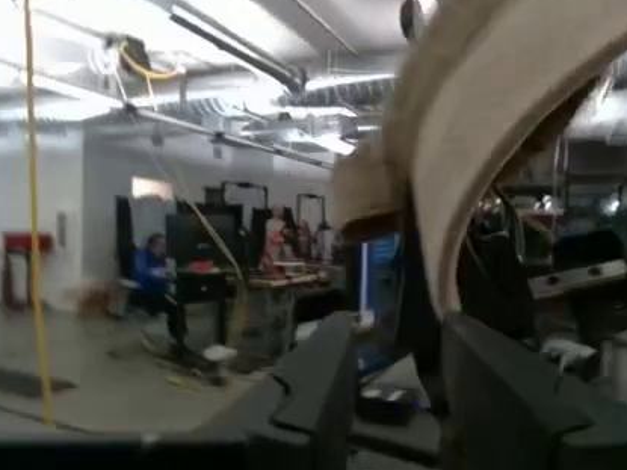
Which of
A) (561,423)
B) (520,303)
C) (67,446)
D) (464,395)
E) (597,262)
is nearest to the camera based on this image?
(67,446)

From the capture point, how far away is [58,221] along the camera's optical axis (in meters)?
5.21

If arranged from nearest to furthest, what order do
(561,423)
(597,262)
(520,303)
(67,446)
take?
(67,446) → (561,423) → (520,303) → (597,262)

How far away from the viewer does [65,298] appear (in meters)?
5.19

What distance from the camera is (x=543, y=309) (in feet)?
0.70

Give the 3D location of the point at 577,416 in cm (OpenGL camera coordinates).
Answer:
(3.3, -2.3, -5.9)

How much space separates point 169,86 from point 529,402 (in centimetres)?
516.0

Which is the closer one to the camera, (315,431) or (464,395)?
(315,431)

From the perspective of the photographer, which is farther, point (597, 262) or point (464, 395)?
point (597, 262)

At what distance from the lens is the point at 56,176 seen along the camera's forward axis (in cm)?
521.7

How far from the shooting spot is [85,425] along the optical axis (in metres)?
3.25

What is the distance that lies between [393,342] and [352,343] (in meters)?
0.14

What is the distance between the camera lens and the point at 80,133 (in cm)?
522.5

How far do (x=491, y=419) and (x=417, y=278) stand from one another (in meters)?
0.13

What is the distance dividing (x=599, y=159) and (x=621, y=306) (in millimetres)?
5437

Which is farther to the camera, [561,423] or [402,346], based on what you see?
[402,346]

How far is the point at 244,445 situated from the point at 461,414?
2.53 inches

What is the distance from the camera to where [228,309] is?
4.85 meters

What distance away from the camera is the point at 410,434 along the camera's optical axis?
1.03 metres

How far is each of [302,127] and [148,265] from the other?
7.209 ft

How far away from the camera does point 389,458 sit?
1.01m

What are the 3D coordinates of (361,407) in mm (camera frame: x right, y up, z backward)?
(111, -390, -1096)

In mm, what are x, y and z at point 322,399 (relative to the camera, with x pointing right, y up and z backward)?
(1, -22, -66)
